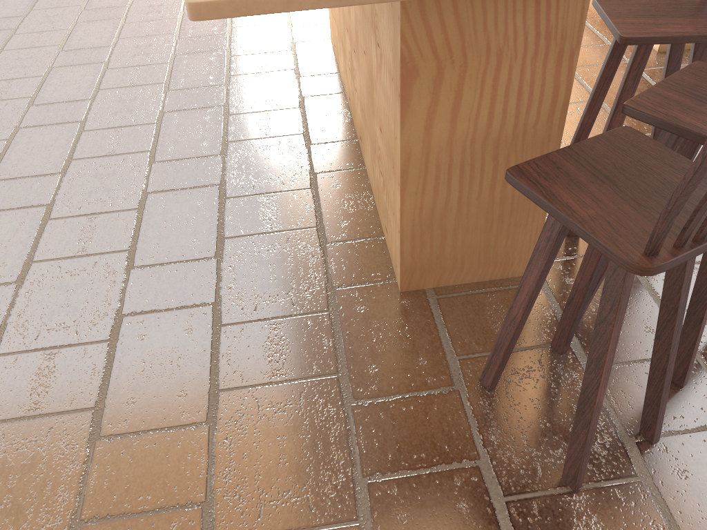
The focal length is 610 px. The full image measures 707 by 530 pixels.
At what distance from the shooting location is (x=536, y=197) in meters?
1.38

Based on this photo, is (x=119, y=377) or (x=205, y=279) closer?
(x=119, y=377)

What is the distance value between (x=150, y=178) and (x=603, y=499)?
95.7 inches

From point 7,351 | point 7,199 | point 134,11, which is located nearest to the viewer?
point 7,351

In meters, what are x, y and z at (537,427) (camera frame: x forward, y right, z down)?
(1.90, 0.57, 0.51)

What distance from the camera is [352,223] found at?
270 centimetres

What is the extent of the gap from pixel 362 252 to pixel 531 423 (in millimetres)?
990

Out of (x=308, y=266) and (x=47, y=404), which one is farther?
(x=308, y=266)

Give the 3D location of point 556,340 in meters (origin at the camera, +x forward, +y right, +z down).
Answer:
(2.09, 0.69, 0.26)

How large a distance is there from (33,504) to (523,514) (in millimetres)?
1415

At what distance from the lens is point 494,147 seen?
1986 mm

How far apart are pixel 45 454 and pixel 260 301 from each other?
2.90ft

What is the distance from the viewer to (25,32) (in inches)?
182

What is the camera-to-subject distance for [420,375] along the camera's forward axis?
2.07 metres

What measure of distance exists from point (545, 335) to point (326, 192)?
1226 mm

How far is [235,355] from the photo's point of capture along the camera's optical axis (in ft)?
7.15

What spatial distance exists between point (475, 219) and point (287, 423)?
0.95 metres

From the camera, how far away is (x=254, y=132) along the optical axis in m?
3.34

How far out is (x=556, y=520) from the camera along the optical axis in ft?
5.53

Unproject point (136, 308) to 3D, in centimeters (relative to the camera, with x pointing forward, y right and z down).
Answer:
(238, -84, 17)

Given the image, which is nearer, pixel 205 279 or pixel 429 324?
pixel 429 324

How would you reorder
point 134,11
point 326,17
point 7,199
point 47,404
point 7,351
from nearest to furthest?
point 47,404
point 7,351
point 7,199
point 326,17
point 134,11

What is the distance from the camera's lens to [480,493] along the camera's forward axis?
1755 mm
